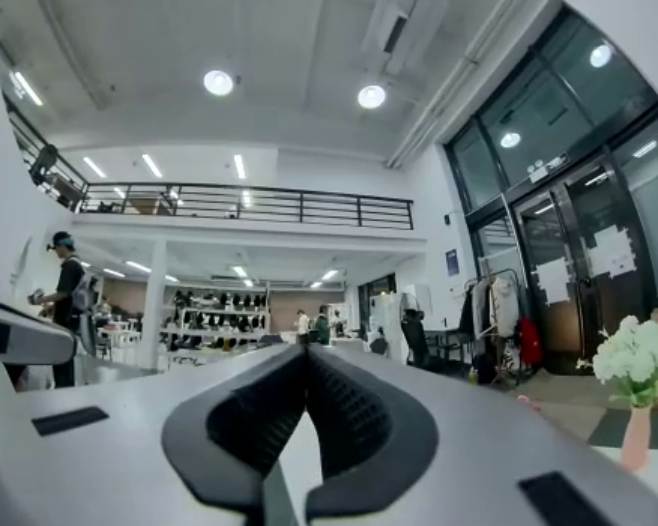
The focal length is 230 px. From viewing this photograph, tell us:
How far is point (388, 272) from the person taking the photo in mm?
7197

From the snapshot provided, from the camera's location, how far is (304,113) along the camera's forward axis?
515.4cm

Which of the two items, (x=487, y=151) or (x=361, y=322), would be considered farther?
(x=361, y=322)

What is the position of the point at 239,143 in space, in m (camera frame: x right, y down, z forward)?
(-2.196, -2.936, 4.897)

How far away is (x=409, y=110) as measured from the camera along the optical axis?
502.9cm

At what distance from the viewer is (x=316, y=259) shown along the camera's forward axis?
5538mm

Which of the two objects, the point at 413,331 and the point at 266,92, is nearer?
the point at 413,331

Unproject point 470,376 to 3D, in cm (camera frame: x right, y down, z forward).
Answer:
(209.9, 170.6, 299.4)

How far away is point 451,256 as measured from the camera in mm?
4330

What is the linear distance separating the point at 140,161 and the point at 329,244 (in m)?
6.214

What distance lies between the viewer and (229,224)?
423.6cm

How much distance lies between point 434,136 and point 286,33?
12.743ft

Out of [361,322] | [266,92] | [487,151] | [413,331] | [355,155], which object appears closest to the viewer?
[413,331]

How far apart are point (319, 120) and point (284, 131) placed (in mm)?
980

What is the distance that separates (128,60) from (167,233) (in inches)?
166.88

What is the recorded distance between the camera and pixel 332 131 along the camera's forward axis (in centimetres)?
541.6

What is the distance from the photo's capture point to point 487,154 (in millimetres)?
3667

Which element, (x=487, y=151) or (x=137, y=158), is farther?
(x=137, y=158)

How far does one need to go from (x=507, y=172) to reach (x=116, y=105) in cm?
926.6

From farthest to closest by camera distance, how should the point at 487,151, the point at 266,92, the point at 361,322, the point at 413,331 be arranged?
the point at 361,322, the point at 266,92, the point at 487,151, the point at 413,331

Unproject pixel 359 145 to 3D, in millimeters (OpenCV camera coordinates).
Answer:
(877, -3159, 5649)

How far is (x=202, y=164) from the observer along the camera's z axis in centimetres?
563.4

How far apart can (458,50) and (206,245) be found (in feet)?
21.267
